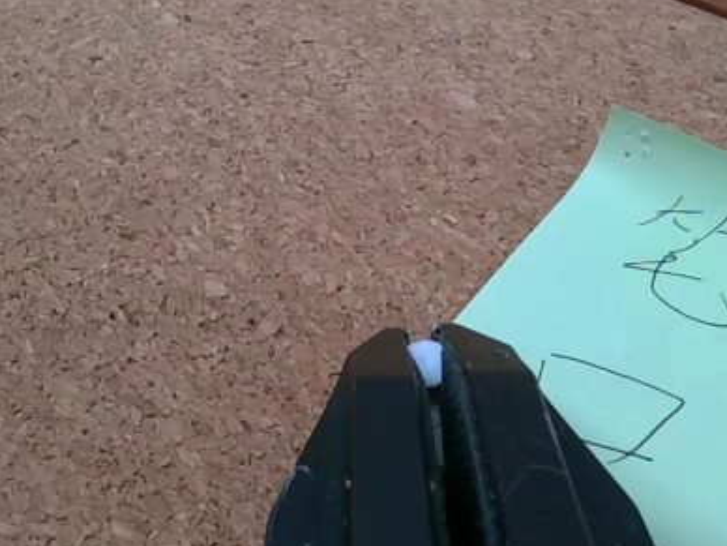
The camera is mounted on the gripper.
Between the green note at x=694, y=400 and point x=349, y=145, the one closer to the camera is the green note at x=694, y=400.
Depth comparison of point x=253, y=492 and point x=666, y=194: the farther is point x=666, y=194.
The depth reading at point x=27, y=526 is 9 centimetres.
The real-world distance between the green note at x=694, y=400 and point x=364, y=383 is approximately 5 centimetres.
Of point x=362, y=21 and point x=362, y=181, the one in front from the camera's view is point x=362, y=181.
